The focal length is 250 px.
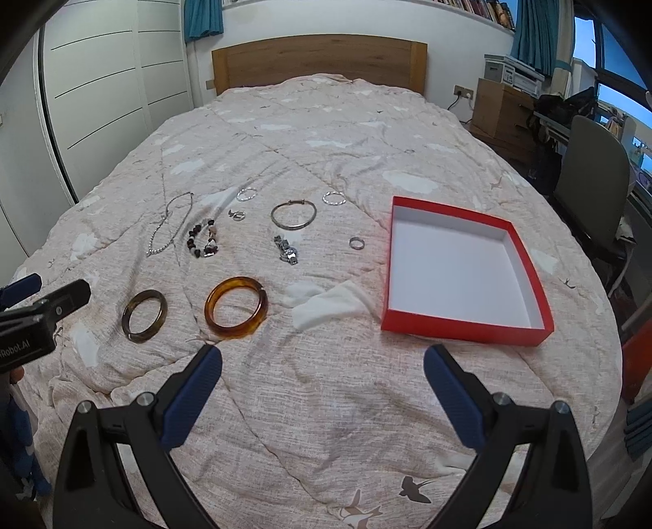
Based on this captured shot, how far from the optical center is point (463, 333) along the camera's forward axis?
0.211m

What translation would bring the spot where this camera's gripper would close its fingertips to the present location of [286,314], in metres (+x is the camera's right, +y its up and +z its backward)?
(-0.039, -0.006, -0.127)

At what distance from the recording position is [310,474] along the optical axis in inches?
6.15

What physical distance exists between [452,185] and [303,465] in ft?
1.718

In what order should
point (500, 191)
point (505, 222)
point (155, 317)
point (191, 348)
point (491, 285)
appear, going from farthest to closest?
point (500, 191), point (505, 222), point (491, 285), point (155, 317), point (191, 348)

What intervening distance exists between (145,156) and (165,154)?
12.8 cm

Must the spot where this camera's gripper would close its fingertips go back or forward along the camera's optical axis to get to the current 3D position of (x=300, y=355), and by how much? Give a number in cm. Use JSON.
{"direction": "forward", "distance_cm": 9.5}

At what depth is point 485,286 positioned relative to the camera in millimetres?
278

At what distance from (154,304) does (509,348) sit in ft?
1.409

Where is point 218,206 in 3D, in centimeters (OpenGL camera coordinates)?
(-17.9, 11.7, -39.2)

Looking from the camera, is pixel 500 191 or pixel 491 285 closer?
pixel 491 285

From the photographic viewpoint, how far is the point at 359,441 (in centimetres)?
17.3

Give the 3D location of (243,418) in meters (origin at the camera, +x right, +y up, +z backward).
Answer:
(-0.069, -0.126, -0.184)

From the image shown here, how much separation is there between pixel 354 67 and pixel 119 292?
184.6 cm

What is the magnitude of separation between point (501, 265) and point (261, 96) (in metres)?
1.427

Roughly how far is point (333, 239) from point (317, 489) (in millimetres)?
291

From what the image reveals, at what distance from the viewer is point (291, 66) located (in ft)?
4.278

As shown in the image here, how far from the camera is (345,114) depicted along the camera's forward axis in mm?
864

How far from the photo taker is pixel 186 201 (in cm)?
41.6

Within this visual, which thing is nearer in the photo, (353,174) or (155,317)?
(155,317)

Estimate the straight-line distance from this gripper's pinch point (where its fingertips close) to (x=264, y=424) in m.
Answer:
0.117

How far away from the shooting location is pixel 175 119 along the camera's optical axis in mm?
995

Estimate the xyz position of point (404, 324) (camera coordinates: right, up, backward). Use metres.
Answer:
(0.076, -0.047, -0.222)

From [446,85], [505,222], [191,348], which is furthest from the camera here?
[446,85]

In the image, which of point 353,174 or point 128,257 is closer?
point 128,257

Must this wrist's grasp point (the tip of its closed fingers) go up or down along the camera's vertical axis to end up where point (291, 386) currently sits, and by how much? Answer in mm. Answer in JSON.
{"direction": "down", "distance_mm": 62}

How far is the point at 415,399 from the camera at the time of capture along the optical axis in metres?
0.186
